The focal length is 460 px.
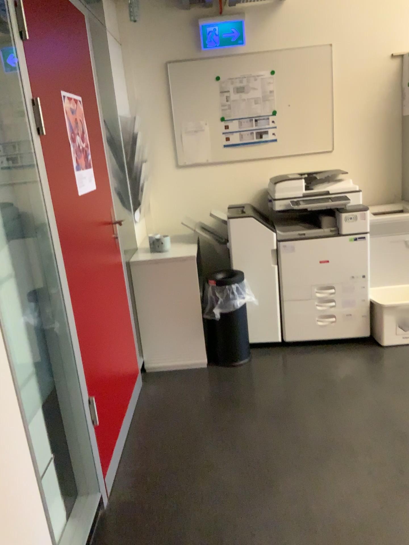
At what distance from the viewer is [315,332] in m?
3.15

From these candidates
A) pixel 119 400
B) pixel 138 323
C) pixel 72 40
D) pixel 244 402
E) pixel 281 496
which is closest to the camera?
pixel 281 496

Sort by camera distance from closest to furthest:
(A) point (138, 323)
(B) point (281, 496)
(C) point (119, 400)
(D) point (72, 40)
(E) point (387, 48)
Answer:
1. (B) point (281, 496)
2. (D) point (72, 40)
3. (C) point (119, 400)
4. (A) point (138, 323)
5. (E) point (387, 48)

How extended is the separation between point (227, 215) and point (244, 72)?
1.05 m

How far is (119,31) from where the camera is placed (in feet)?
10.3

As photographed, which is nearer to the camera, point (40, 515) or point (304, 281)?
point (40, 515)

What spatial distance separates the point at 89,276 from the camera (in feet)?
6.77

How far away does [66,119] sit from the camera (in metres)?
1.93

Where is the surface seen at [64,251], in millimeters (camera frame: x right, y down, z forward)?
(-530, -58, 1731)

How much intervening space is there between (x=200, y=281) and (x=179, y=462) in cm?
142

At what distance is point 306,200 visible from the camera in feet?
10.4

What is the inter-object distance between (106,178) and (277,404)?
153 centimetres

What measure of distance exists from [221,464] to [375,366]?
49.4 inches

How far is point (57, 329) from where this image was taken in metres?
1.66

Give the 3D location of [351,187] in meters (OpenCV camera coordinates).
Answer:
(1.02, -0.55, 3.16)

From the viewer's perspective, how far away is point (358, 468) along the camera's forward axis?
1979mm

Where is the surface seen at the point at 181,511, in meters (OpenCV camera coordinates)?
(-0.09, 0.99, 1.85)

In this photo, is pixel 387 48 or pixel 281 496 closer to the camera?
pixel 281 496

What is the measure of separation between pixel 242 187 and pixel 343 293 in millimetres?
1142

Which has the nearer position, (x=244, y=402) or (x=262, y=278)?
(x=244, y=402)

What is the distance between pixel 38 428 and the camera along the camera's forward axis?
1.54 metres

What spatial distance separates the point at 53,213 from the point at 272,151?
2.26 meters

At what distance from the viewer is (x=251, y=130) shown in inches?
136
